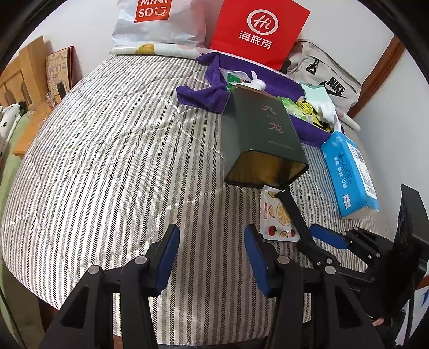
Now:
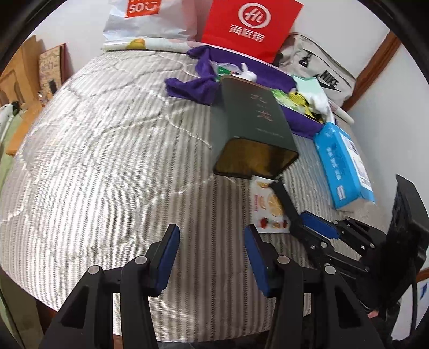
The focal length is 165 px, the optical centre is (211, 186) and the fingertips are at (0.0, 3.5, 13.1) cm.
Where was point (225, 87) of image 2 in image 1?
[236, 98]
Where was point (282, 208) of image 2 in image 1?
[290, 217]
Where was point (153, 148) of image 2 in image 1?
[166, 157]
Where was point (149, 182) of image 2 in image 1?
[162, 191]
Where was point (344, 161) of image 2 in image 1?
[351, 170]
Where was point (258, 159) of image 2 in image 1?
[268, 169]
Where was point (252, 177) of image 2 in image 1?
[262, 187]
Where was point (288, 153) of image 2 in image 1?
[297, 164]
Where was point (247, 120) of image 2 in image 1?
[259, 132]
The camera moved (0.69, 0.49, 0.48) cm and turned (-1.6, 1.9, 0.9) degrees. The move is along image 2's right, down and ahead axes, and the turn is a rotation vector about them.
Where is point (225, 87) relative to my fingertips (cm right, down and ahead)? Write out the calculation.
In image 1: (236, 98)
Lens distortion: too large to triangulate
Estimated depth ~ 16.5 cm
Right of the camera ~ 1.5 cm
Down from the camera ~ -11.3 cm
From the fingertips = (right, down, depth) - fingertips = (1.5, -11.3, 16.5) - (0.0, 3.5, 13.1) = (1.5, -14.8, 3.4) cm
Between the fingers? no
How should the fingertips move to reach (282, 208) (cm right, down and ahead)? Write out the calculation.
In image 1: (290, 217)
Lens distortion: small
With the camera's turn undone = (290, 217) rotated by (1.6, -1.9, -0.9) degrees = (283, 211)
Parallax in y = 211 - 208 = 3 px, too small to triangulate
Estimated depth ~ 18.5 cm
Right of the camera ~ 8.6 cm
Down from the camera ~ 2.6 cm
From the fingertips = (right, down, depth) - fingertips = (8.6, 2.6, 18.5) - (0.0, 3.5, 13.1) = (8.6, -0.9, 5.4) cm
Between the fingers? no
